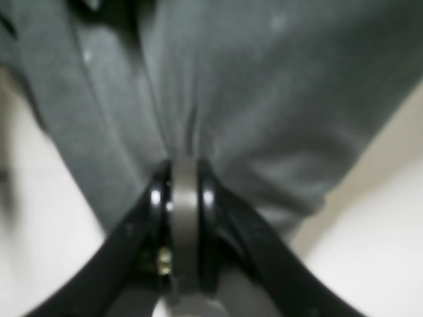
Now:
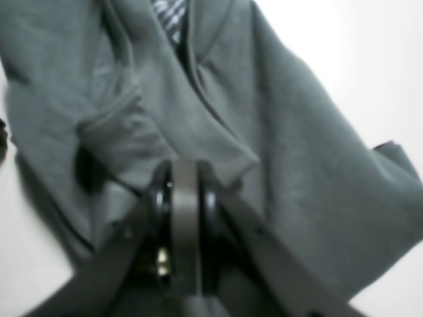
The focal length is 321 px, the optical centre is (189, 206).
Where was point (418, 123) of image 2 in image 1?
out of view
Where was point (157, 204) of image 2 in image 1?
on the gripper
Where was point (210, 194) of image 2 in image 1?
on the gripper
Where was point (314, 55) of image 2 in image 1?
out of view
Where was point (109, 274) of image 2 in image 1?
on the gripper
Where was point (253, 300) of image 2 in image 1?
on the gripper
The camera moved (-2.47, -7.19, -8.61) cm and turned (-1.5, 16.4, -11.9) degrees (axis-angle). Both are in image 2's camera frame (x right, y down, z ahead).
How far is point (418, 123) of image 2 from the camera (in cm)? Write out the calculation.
Match in image 1: out of view, so can't triangulate
Estimated depth ≈ 19.5 cm
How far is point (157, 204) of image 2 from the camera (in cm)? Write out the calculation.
Match in image 1: it moves with the camera, so can't triangulate
Estimated depth ≈ 9.5 cm
